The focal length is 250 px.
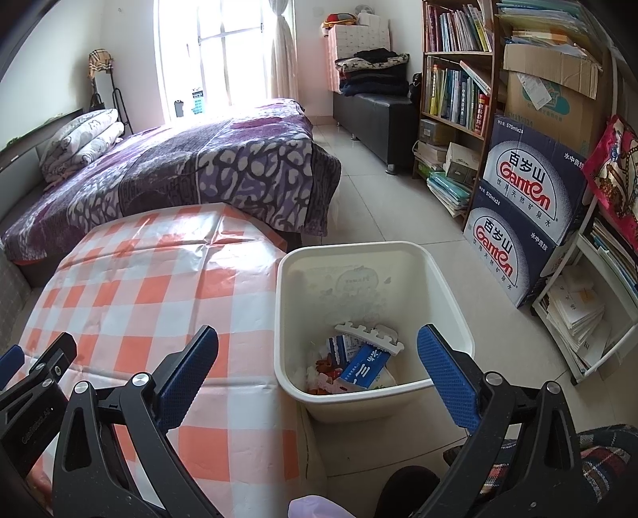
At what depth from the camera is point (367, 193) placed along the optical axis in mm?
1041

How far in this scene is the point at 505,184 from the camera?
549mm

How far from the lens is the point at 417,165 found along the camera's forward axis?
1.103 metres

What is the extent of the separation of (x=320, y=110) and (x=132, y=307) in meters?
2.478

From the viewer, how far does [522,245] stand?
19.97 inches

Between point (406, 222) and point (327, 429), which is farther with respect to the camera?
point (406, 222)

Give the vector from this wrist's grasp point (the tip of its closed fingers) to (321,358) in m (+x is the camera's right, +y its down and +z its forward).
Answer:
(0.003, 0.160, 0.335)

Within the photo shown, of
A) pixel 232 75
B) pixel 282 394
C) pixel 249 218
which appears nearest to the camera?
pixel 282 394

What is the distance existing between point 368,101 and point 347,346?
51.14 inches

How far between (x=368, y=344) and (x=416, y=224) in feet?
1.936

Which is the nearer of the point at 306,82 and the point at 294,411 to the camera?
the point at 294,411

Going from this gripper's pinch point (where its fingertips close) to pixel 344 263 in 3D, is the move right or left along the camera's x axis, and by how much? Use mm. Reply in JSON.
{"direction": "right", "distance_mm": 37}

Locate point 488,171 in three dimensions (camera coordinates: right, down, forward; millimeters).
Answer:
(539, -281, 610)

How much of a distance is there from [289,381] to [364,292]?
0.238 m

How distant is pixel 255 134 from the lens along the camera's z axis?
1.906ft

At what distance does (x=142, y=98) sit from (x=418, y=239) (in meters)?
2.892

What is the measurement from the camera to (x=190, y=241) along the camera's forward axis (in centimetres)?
38.6

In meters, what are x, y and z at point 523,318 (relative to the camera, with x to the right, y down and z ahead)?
(0.592, 0.168, 0.516)

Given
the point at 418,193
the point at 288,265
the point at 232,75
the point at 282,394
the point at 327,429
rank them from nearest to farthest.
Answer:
the point at 282,394 → the point at 288,265 → the point at 327,429 → the point at 418,193 → the point at 232,75

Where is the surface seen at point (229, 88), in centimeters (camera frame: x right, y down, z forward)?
(-90.5, -174.2, 192.9)

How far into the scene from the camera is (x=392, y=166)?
1173mm

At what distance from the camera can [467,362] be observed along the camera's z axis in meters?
0.074

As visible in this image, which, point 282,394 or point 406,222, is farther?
point 406,222

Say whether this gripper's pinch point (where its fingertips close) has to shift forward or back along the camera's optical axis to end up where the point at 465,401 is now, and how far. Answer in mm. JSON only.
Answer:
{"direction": "back", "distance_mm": 69}

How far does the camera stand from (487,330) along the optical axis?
0.511 m

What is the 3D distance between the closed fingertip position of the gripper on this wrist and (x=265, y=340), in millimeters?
146

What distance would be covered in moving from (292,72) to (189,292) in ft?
7.673
